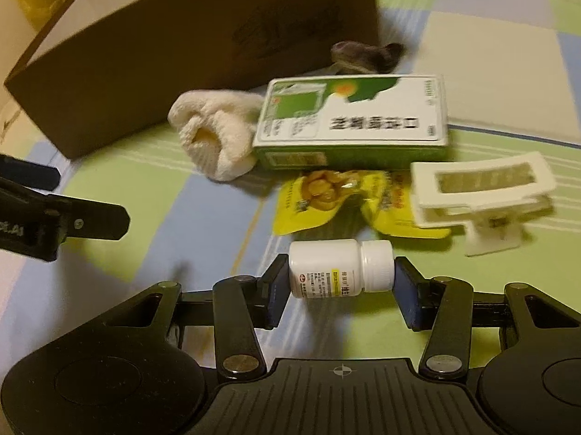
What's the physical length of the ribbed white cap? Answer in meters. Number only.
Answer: 0.021
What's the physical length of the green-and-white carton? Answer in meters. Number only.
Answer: 0.114
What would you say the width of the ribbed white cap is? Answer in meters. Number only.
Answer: 0.013
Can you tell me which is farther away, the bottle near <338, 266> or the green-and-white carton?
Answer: green-and-white carton
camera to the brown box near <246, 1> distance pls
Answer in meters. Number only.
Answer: 0.228
